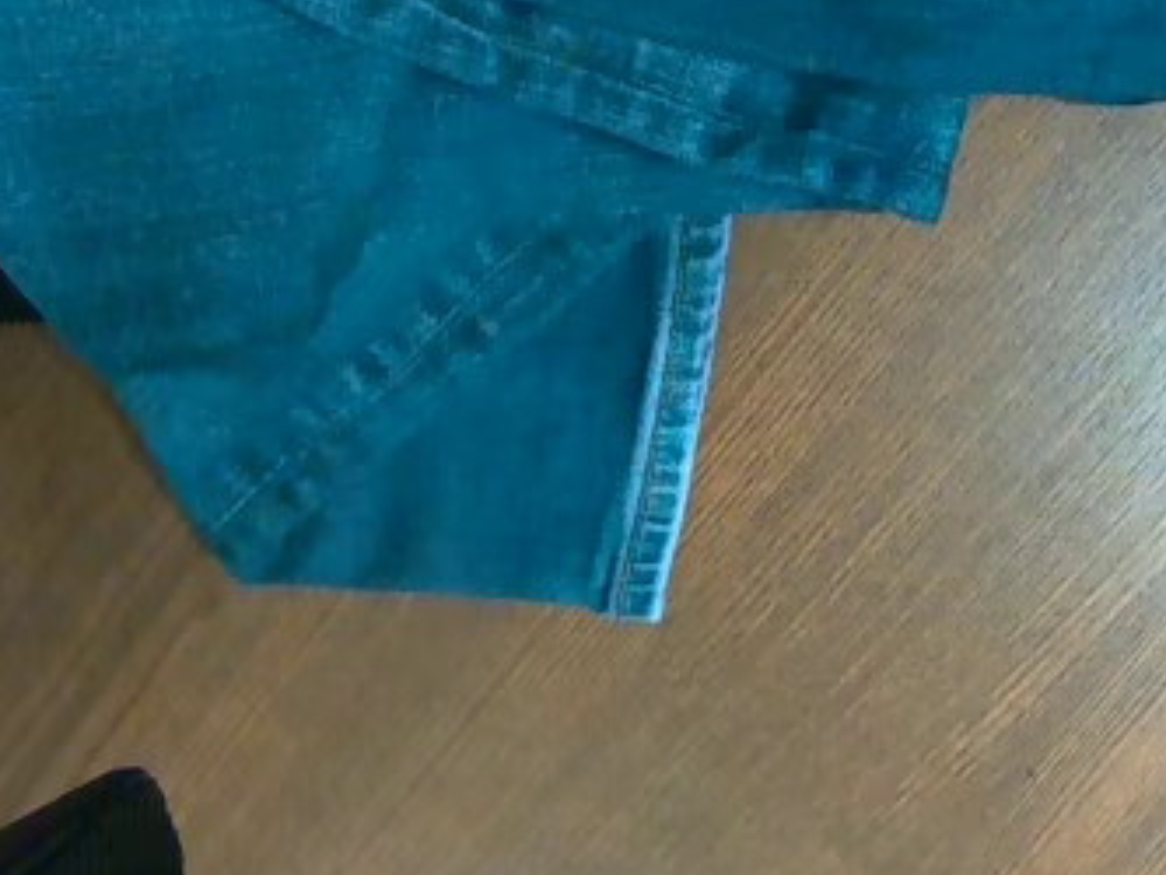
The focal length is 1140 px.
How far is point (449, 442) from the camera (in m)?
0.287
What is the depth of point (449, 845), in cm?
31.4
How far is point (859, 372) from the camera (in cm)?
29.1
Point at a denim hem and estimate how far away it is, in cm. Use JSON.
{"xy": [695, 288], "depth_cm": 28.0}
